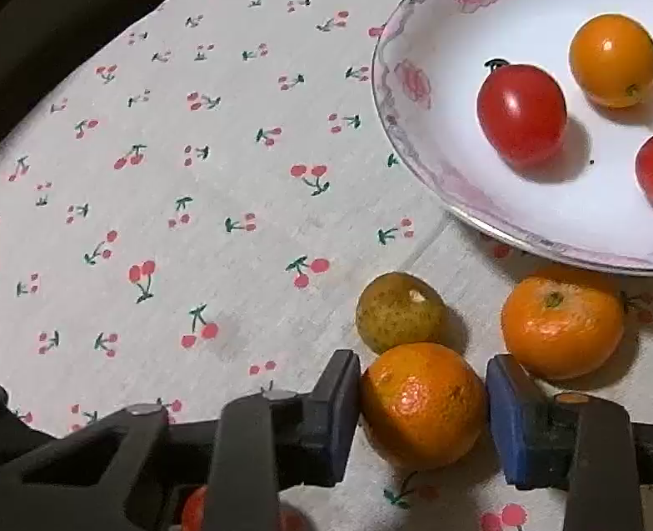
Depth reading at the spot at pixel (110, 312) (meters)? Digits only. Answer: 0.231
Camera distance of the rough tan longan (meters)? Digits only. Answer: 0.172
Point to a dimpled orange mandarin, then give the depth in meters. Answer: (423, 403), 0.131m
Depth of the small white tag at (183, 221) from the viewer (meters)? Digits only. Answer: No small white tag in this image
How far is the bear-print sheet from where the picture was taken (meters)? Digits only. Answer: No bear-print sheet in this image
